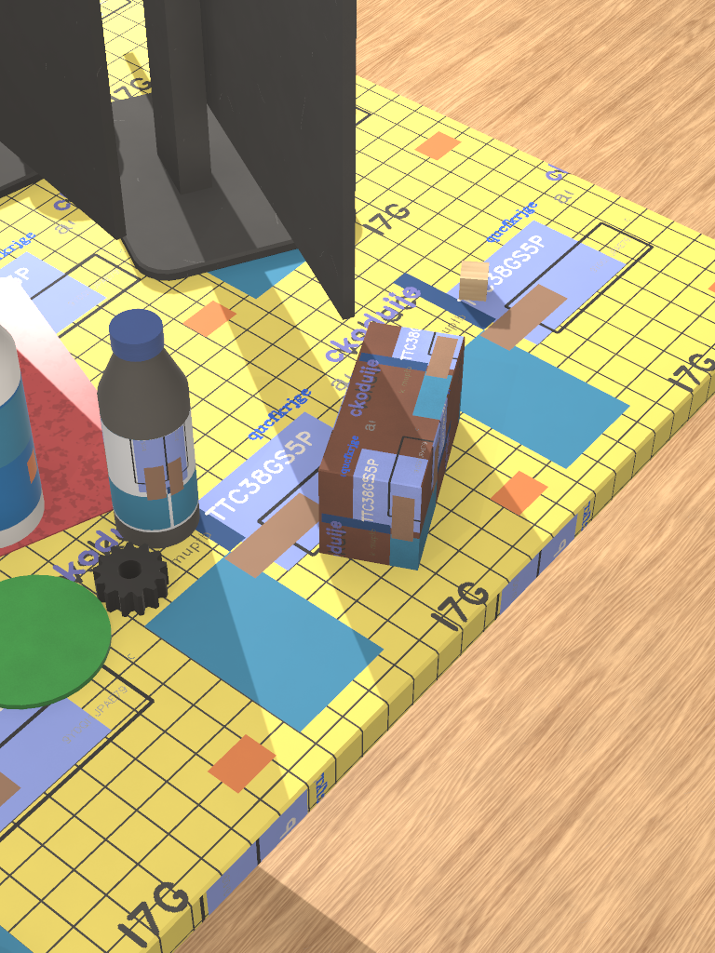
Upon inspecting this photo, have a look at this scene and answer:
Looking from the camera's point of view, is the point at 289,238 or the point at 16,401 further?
the point at 289,238

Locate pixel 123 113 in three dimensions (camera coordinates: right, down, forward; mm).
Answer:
(-184, -285, 1368)

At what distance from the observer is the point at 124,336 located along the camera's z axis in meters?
0.964

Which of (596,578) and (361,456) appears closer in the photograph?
(361,456)

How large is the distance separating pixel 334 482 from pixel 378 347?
4.39 inches

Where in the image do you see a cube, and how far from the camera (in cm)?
(474, 280), 121.7 cm

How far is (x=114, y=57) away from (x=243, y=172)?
20.7 cm

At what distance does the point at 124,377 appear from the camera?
977mm

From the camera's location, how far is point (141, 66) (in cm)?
143.1

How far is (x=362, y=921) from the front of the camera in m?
1.661

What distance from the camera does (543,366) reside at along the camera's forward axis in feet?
3.880

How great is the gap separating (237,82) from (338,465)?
306 millimetres

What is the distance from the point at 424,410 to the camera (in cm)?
104.6

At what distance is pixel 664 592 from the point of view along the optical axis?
194.7cm

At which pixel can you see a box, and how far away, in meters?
(390, 446), 1.025 meters

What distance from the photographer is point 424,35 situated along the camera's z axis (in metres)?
2.731

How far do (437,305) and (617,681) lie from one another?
753 mm

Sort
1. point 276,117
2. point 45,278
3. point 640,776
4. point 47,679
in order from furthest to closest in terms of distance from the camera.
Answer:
point 640,776
point 45,278
point 276,117
point 47,679

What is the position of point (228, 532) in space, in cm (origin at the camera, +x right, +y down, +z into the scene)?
(-8.0, 3.5, 107.6)
